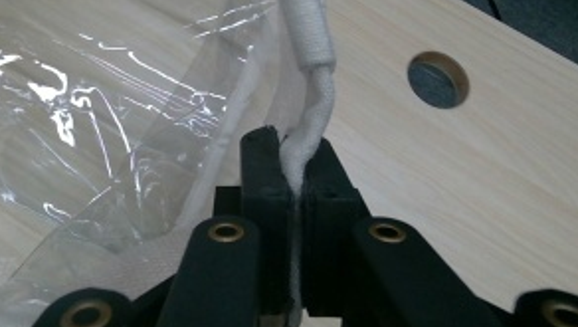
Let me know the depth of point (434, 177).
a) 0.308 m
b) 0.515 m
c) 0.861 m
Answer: a
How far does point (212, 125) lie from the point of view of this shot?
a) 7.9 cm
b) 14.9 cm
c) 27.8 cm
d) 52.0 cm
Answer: c
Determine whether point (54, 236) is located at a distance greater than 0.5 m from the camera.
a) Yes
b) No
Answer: b
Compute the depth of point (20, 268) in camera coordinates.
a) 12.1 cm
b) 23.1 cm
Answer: b
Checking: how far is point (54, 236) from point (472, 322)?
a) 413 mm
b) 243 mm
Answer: b
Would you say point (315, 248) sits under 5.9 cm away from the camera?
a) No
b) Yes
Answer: a
